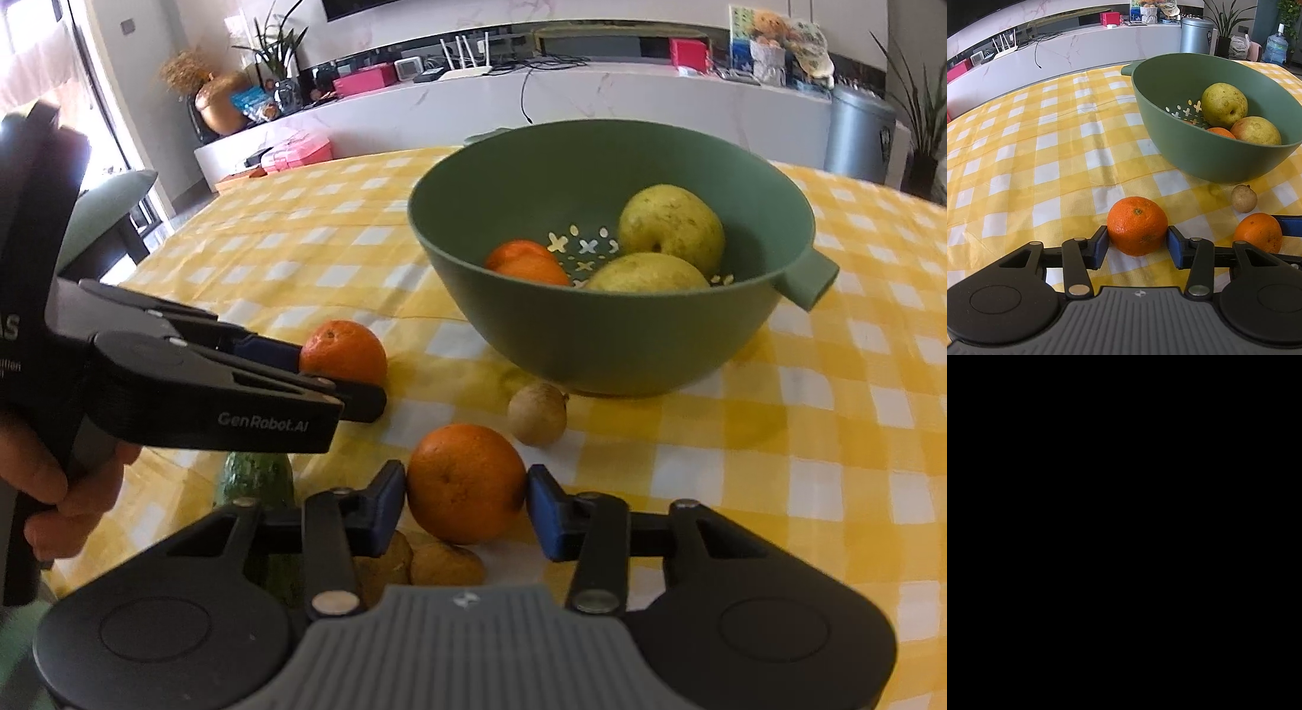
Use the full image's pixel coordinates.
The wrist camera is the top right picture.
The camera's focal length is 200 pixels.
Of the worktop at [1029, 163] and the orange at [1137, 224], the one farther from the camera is the worktop.
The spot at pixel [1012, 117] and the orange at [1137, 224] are 28.9 centimetres apart.
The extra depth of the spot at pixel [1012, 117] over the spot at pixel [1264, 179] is 10.8 centimetres.
